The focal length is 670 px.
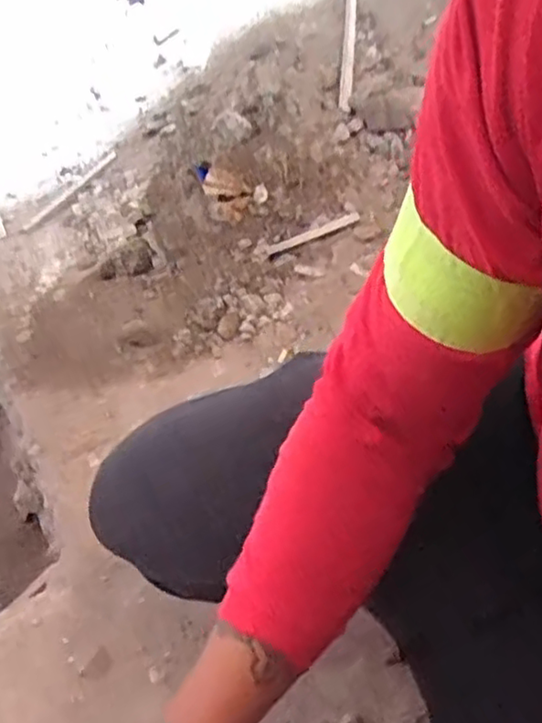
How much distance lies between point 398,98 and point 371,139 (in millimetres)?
76

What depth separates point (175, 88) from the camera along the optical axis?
1227 millimetres

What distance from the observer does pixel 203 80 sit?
3.901 feet

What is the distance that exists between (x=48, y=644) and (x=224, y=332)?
0.492m

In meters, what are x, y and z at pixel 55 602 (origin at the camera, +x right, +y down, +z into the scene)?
(-0.258, 0.288, 0.804)

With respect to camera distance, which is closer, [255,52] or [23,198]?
[255,52]

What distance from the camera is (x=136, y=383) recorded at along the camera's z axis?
101.6cm

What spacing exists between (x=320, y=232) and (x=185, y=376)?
1.053 feet

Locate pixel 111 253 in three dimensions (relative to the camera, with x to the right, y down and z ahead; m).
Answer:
(-0.279, -0.189, 1.175)

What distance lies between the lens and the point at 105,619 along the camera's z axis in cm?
77.6

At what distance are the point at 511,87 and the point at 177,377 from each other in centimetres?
82.3

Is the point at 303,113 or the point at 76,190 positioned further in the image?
the point at 76,190

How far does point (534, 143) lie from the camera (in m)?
0.243

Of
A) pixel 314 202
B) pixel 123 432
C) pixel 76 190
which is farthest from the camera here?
pixel 76 190

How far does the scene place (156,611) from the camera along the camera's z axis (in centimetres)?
78.0

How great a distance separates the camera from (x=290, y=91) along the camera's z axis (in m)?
1.127

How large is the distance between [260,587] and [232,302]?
73.2 centimetres

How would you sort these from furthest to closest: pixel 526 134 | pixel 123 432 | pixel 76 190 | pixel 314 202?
pixel 76 190, pixel 314 202, pixel 123 432, pixel 526 134

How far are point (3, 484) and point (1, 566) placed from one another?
195 millimetres

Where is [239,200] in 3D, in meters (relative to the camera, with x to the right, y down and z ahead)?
(-0.052, -0.268, 1.116)

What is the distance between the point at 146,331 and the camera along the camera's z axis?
1.071m

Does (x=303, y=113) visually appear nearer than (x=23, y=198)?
Yes

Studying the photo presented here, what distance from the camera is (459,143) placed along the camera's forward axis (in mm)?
274
